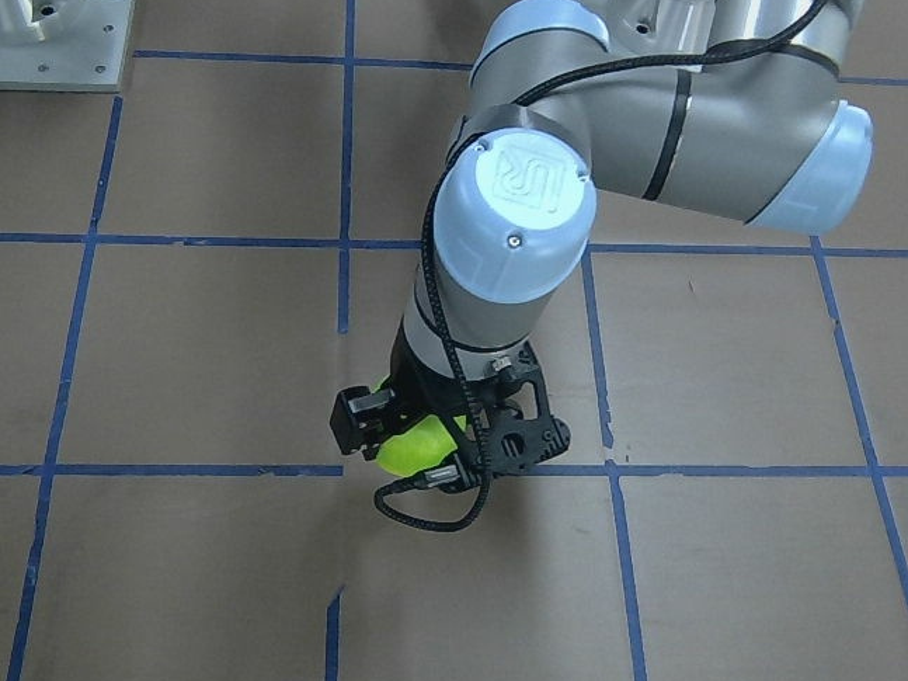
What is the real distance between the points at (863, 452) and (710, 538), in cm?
17.0
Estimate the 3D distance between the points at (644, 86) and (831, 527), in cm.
49.5
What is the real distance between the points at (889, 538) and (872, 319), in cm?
22.2
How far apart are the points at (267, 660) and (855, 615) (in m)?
0.482
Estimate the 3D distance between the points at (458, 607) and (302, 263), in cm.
36.1
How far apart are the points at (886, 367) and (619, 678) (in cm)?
40.2
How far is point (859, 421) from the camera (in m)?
0.899
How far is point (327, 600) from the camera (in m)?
0.797
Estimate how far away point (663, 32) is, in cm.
107.4
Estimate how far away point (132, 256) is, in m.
0.950
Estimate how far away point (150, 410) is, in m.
0.872
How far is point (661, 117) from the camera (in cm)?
52.9
